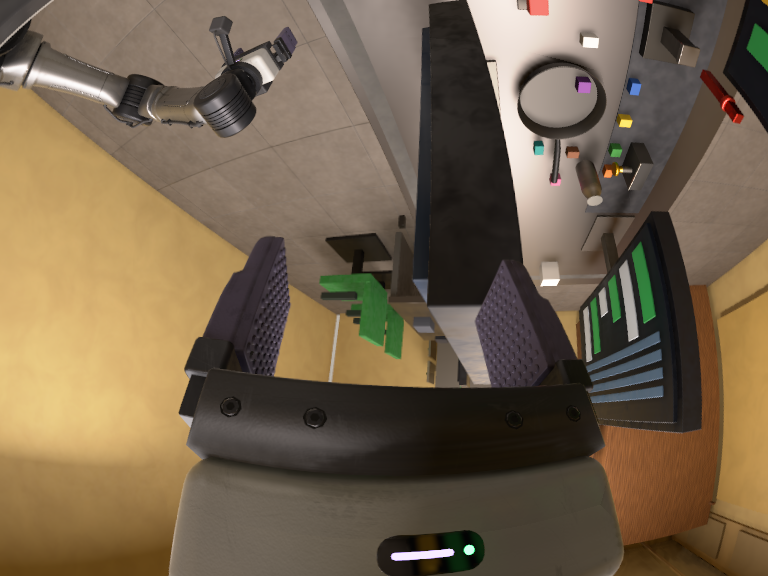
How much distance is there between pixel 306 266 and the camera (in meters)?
3.795

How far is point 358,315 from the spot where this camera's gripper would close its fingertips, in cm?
310.4

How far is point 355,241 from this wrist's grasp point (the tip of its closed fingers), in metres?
2.917

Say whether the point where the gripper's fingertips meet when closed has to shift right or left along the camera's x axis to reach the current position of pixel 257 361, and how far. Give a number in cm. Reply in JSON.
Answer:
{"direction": "left", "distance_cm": 4.1}

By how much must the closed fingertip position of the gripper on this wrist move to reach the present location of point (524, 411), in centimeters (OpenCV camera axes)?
(2.9, 3.0, -6.6)

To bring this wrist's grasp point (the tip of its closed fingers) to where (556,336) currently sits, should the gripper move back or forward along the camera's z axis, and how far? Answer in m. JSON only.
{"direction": "back", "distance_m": 0.038}

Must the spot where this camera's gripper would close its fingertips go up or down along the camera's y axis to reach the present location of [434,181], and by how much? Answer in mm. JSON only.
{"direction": "up", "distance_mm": 75}

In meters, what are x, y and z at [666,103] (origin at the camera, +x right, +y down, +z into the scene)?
(0.753, -0.492, 0.511)

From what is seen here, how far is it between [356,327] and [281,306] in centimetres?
548.3

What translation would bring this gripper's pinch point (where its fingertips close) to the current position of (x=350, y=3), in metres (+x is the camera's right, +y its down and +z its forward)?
(-0.072, -0.587, 0.344)

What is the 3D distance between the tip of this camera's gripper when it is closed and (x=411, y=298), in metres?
2.148

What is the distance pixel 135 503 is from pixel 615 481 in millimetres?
5063

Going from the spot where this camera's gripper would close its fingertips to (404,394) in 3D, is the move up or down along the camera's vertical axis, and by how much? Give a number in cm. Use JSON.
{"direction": "down", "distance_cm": 2.5}

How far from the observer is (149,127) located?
161.1cm

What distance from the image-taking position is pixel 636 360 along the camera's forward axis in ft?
2.530

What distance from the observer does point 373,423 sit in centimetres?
6.0

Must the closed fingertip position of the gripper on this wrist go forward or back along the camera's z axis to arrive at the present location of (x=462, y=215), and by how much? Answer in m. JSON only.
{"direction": "forward", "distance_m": 0.073}

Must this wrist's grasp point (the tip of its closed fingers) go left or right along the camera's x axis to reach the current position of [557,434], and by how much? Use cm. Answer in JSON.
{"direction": "right", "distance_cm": 3.7}

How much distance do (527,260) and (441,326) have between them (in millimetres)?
1455

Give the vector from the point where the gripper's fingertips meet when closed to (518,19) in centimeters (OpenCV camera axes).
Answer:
(27.8, -55.9, 32.8)
